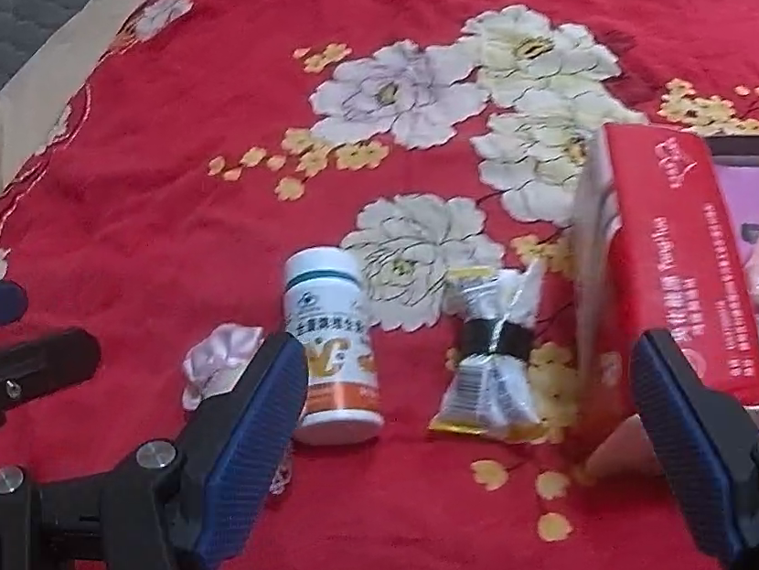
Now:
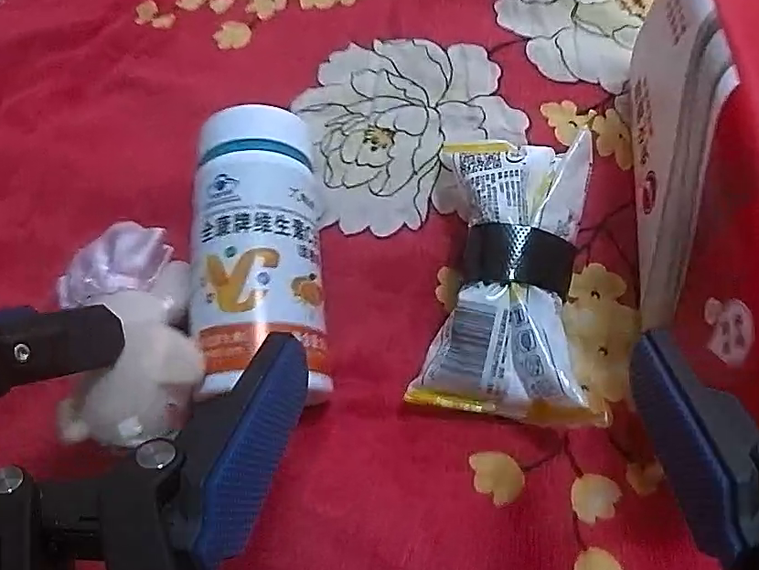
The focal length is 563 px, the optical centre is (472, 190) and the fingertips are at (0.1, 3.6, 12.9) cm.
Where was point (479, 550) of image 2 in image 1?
[478, 520]
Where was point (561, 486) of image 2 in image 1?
[530, 478]
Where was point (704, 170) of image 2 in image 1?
[602, 281]
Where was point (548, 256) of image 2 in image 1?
[516, 338]
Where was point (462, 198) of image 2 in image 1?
[460, 305]
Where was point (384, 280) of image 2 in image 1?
[413, 358]
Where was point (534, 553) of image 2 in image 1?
[513, 518]
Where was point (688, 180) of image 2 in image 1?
[596, 287]
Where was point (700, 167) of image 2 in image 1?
[601, 279]
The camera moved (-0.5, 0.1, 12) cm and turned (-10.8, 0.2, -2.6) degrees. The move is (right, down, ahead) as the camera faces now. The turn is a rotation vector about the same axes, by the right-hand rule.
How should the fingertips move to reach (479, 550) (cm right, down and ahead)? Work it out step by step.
Same point in image 1: (478, 520)
Lens distortion: large, but it mostly cancels out here
With the camera's turn undone = (478, 520) rotated by (10.8, -0.2, 2.6) degrees = (464, 390)
Shift in y = 390 - 550 = -160 px
Pixels from centre = 390 - 190 = 200 px
Depth = (focal length * move down - pixels from centre * move ahead) / shift = (563 * 0.1 - 200 * 12) / (-160) = (56.3 - 2400) / (-160) = -2343.7 / (-160) = 14.6 cm
Right of the camera ~ 0.2 cm
Down from the camera ~ 10.9 cm
Offset = (right, down, depth) - fingertips = (0.2, 10.9, 14.6) - (0.1, 3.6, 12.9) = (0.1, 7.3, 1.7) cm
If I closed now, would that point be between the fingertips? no
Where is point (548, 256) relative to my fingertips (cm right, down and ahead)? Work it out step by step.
Same point in image 1: (516, 338)
Lens distortion: small
With the camera's turn undone = (516, 338) rotated by (10.8, -0.2, 2.6) degrees = (509, 230)
Shift in x = 509 - 548 = -39 px
Pixels from centre = 509 - 472 = 37 px
Depth = (focal length * move right - pixels from centre * move ahead) / shift = (563 * (-0.5) - 37 * 12) / (-39) = (-281.5 - 444) / (-39) = -725.5 / (-39) = 18.6 cm
Right of the camera = (x - centre x) * depth / focal length = (548 - 472) * 18.6 / 563 = 2.5 cm
Down from the camera = (y - centre y) * depth / focal length = (256 - 190) * 18.6 / 563 = 2.2 cm
Offset = (right, down, depth) - fingertips = (2.5, 2.2, 18.6) - (0.1, 3.6, 12.9) = (2.4, -1.4, 5.7) cm
If I closed now, would that point be between the fingertips? no
